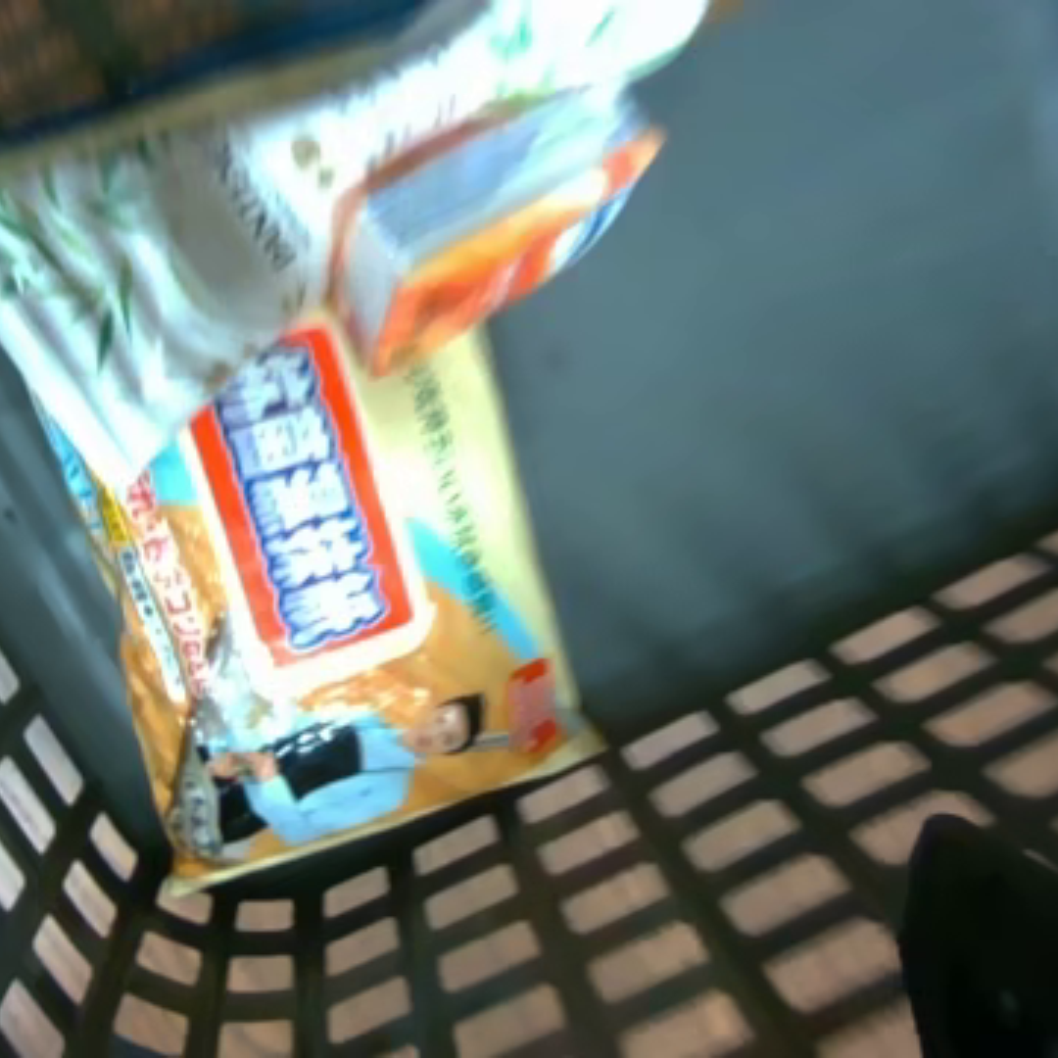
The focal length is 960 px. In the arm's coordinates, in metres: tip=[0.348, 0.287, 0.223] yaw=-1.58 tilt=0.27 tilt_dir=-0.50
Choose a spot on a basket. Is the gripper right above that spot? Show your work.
Basket: pixel (947, 515)
Going straight down, the gripper lands at: (334, 526)
Gap right in the image ≈ 0.200 m
Gap up in the image ≈ -0.005 m
Image right, in the arm's axes = (cos(yaw), sin(yaw)) = (cos(-1.58), sin(-1.58)) = (-0.009, -1.000)
Image up, in the arm's axes = (-sin(yaw), cos(yaw)) = (1.000, -0.009)
Move = gap right × image right + gap up × image up = 0.200 × (-0.009, -1.000) + (-0.005) × (1.000, -0.009) = (-0.007, -0.200) m
New position = tip + move = (0.348, 0.287) + (-0.007, -0.200) = (0.341, 0.087) m
Distance to move = √((-0.007)² + (-0.200)²) = 0.200 m
Lined up (within 0.02 m)? 0.200 ≥ 0.02, so no
